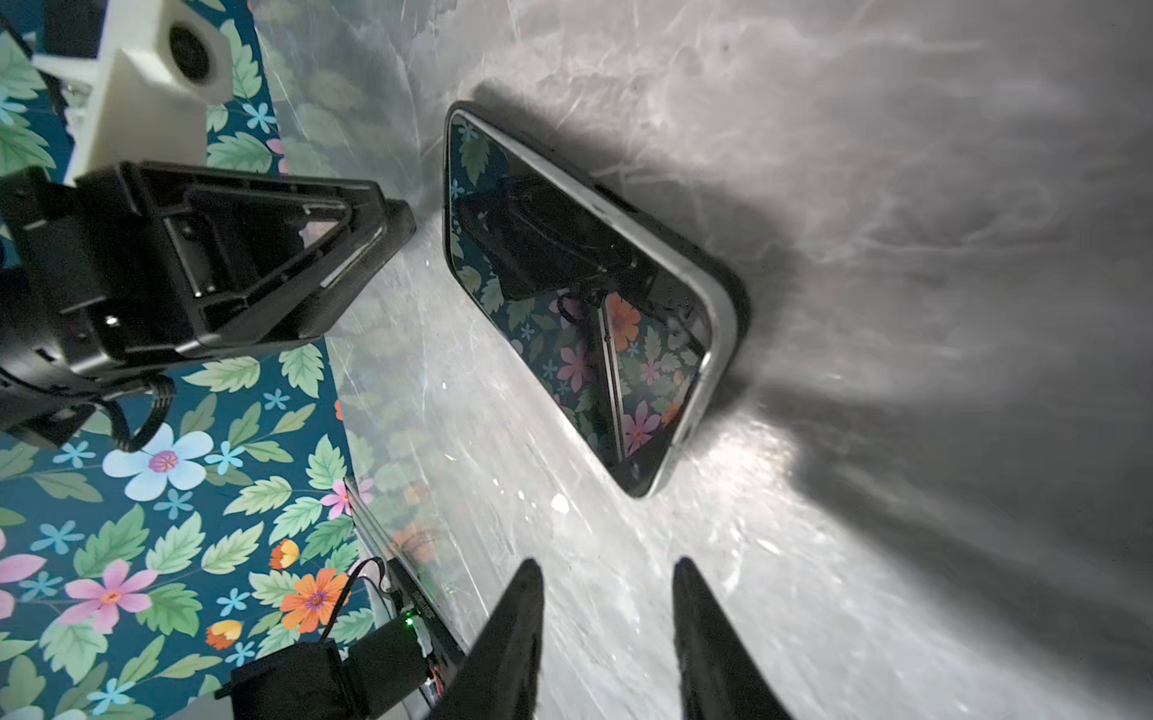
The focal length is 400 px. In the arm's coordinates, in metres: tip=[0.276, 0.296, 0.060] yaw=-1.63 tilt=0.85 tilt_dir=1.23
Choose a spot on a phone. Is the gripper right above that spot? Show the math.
Phone: pixel (610, 303)
Spot straight below the gripper: (710, 494)
Gap right in the picture ~ -0.023 m
Gap up in the picture ~ 0.056 m
Picture right, in the arm's axes = (cos(yaw), sin(yaw)) = (cos(-1.63), sin(-1.63)) = (-0.059, -0.998)
Picture up, in the arm's axes = (-sin(yaw), cos(yaw)) = (0.998, -0.059)
Move = gap right * picture right + gap up * picture up = -0.023 * (-0.059, -0.998) + 0.056 * (0.998, -0.059) = (0.057, 0.020) m
Goal = tip + move = (0.276, 0.296) + (0.057, 0.020) = (0.333, 0.316) m
Length of the move = sqrt(0.057**2 + 0.020**2) = 0.060 m
Lined up (within 0.02 m)? 0.060 >= 0.02, so no
